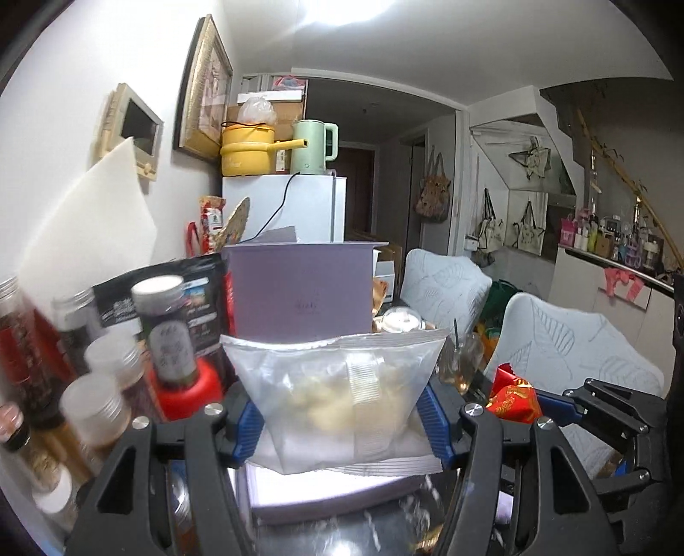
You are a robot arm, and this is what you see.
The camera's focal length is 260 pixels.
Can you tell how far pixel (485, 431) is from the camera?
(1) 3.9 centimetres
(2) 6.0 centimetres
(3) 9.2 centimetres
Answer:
2
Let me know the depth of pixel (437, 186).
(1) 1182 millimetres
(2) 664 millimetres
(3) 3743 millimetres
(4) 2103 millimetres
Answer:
4
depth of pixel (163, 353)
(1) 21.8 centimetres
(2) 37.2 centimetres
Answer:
1
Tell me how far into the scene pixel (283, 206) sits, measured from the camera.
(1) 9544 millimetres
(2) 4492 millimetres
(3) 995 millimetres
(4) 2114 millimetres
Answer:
3
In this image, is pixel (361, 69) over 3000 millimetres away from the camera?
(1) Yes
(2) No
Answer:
2
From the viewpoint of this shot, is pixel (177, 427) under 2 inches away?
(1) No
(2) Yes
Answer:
1
